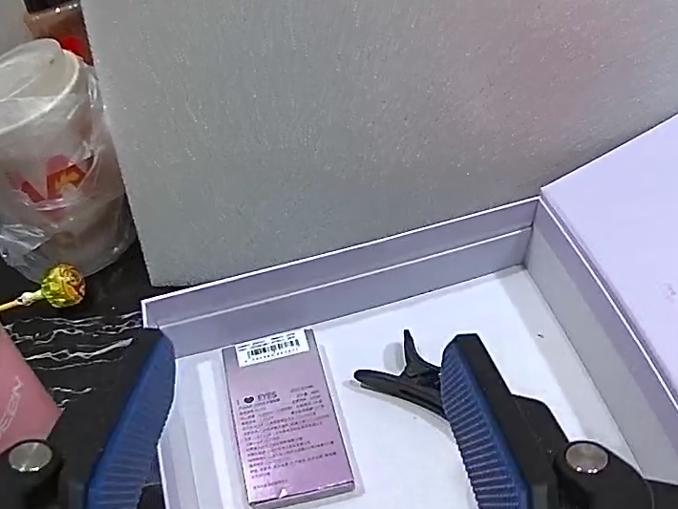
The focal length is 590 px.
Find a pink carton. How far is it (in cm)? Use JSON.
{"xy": [296, 425], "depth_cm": 26.5}
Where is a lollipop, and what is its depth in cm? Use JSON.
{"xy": [62, 286], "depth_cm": 33.7}
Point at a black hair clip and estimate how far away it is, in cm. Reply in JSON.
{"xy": [401, 382], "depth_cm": 27.4}
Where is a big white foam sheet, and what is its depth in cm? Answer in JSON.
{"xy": [401, 62], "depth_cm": 27.6}
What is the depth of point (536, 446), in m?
0.08
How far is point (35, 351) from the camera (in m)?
0.33
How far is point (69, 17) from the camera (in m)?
0.40
